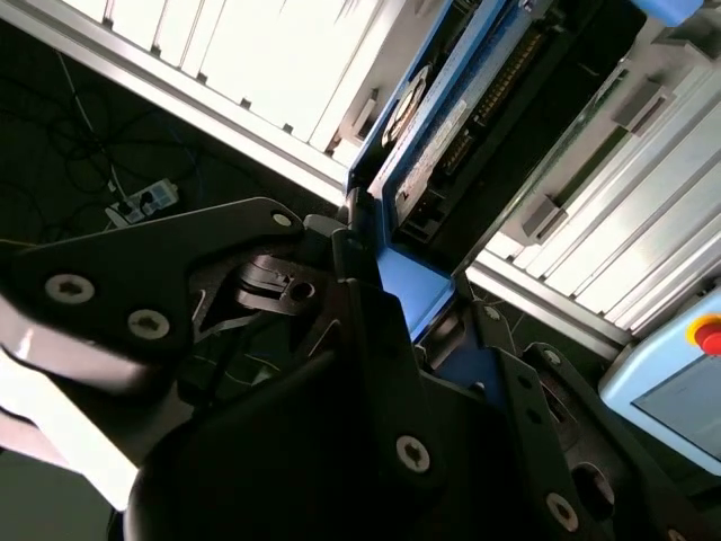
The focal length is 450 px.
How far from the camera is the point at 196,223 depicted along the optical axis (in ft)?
0.31

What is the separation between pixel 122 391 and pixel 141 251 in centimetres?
2.6

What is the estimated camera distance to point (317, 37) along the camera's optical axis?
0.34 meters

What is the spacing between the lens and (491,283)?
0.44 metres

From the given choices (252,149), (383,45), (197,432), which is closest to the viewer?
(197,432)

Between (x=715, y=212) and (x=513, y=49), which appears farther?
(x=715, y=212)

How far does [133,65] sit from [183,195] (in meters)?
1.00

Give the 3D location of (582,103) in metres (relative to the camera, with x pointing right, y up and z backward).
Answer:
(0.055, 0.041, -0.109)

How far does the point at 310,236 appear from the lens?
117 millimetres

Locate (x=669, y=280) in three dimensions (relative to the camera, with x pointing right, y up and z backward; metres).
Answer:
(0.303, -0.011, -0.430)

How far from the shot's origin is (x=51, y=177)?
1.29m

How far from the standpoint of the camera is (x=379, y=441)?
0.213ft

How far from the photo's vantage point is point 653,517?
82 millimetres

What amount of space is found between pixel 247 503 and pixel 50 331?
0.118 ft

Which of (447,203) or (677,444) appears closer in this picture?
(447,203)

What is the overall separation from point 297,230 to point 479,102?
0.06 metres

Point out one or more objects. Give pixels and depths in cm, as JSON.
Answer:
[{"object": "slatted tabletop", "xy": [249, 56], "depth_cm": 35.2}]

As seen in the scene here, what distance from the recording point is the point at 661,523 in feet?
0.27
